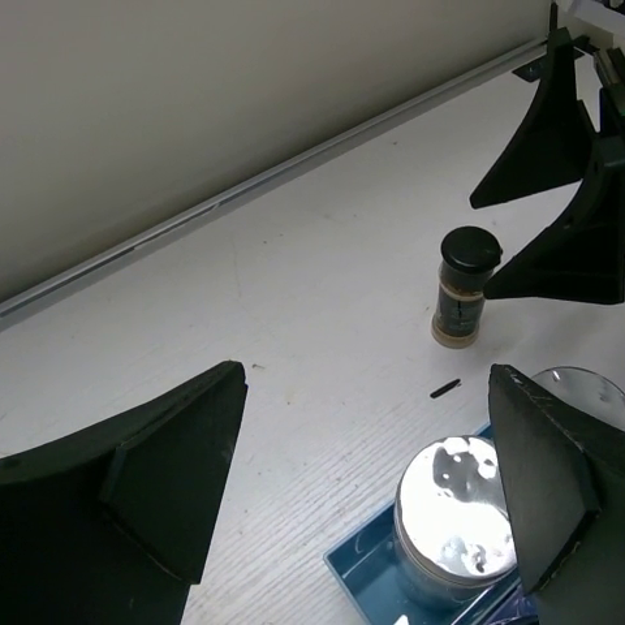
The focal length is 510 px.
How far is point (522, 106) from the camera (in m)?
0.609
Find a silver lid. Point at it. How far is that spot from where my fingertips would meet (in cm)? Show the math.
Where the fingertips would meet: at (363, 375), depth ≈ 14.9 cm
Silver lid: at (451, 511), depth ≈ 20.2 cm
Ahead = object depth − fingertip depth = 20.2 − 14.9 = 5.3 cm
Right of the fingertips ≈ 3.3 cm
Down from the fingertips ≈ 6.0 cm
Distance = √(ahead² + right² + down²) = √(5.3² + 3.3² + 6.0²) = 8.7 cm
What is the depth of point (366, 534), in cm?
29.4
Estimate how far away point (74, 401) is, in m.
0.398
